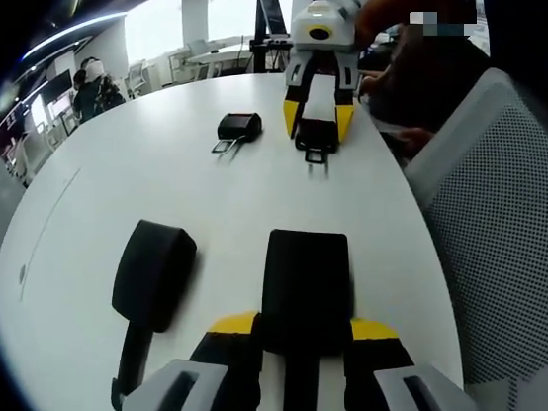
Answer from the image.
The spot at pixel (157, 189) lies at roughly 212 millimeters from the camera.
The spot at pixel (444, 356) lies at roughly 82 millimeters from the camera.
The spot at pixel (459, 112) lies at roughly 145 millimeters from the camera.
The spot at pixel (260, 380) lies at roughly 94 millimeters from the camera.
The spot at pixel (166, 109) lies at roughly 402 millimeters from the camera.
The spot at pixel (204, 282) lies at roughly 140 millimeters from the camera.
